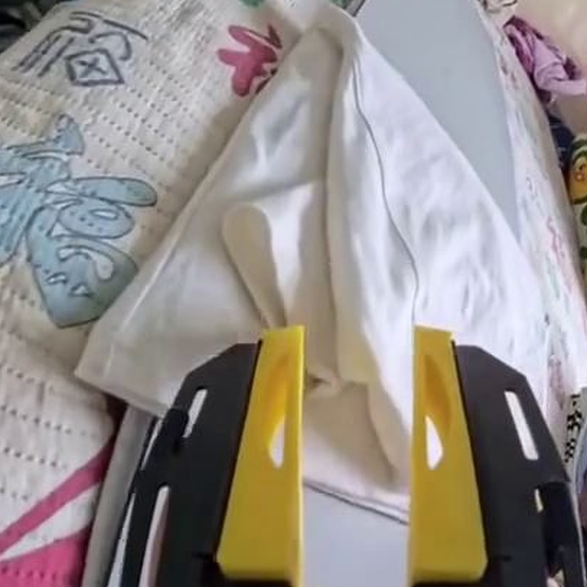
Calculate the distance from pixel (232, 418) to pixel (74, 196).
[a] 320 mm
[b] 129 mm
[c] 82 mm
[d] 203 mm
[b] 129 mm
how far away is pixel (470, 294) from the camera in this shot
[a] 674 mm
[b] 328 mm
[c] 159 mm
[b] 328 mm
Can you estimate how far pixel (468, 39) is from pixel (470, 294)?
[a] 250 mm
[b] 437 mm
[c] 764 mm
[c] 764 mm
What's the depth of pixel (232, 418) in this frame?
[a] 27 mm
[b] 15 mm
[c] 49 mm
[d] 88 mm
[d] 88 mm
I want to know how far pixel (468, 39) is from the camera.
[a] 1518 mm
[b] 3022 mm
[c] 6015 mm
[d] 763 mm
[d] 763 mm
How far is pixel (219, 416) located from pixel (264, 570)?
[a] 69 mm
[b] 38 mm
[b] 38 mm
Compare pixel (264, 570) with pixel (133, 374): which one is closer to the camera?
[a] pixel (133, 374)
[b] pixel (264, 570)
[b] pixel (264, 570)
How far into the scene is pixel (74, 196), counting from the camera?
[a] 80 mm
[b] 161 mm
[b] 161 mm
